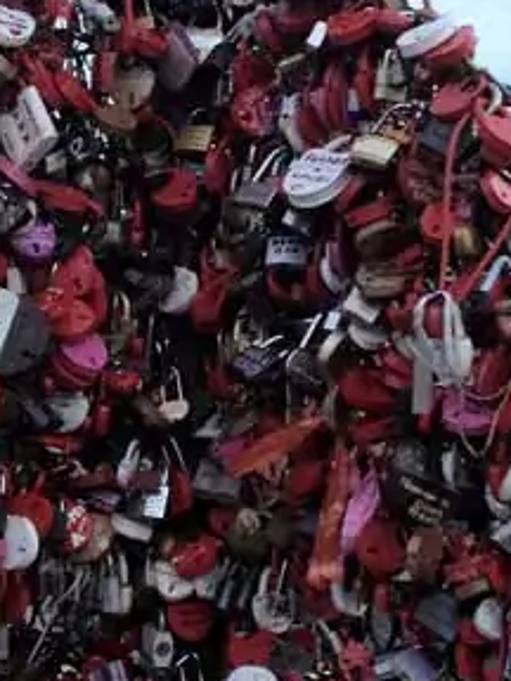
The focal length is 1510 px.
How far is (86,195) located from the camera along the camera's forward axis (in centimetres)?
267

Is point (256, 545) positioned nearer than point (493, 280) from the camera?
No

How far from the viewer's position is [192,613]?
8.86ft

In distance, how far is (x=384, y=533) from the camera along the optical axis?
2280 mm

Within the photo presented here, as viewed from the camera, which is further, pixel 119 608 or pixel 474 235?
pixel 119 608

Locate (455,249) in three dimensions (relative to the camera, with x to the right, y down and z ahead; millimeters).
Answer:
(293, -133, 2238)

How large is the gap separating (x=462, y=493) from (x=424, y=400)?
15 cm

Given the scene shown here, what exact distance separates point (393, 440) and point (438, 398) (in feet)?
0.39

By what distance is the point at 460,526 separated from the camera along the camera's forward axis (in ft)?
7.36

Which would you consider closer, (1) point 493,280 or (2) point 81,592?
(1) point 493,280

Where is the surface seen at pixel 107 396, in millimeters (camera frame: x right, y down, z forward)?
(-264, 99, 2679)

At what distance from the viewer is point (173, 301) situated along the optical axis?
2.75 metres

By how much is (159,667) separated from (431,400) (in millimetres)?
830

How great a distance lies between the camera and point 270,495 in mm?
2577

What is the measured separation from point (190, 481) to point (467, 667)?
0.70 meters

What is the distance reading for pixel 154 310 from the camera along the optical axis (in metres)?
2.78

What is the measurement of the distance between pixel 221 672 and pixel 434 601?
634 millimetres

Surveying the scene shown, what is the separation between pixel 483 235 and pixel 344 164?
0.86 feet

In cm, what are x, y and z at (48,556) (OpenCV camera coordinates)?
(-36, 38, 261)

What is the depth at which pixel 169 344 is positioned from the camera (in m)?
2.81

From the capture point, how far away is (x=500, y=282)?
220 centimetres
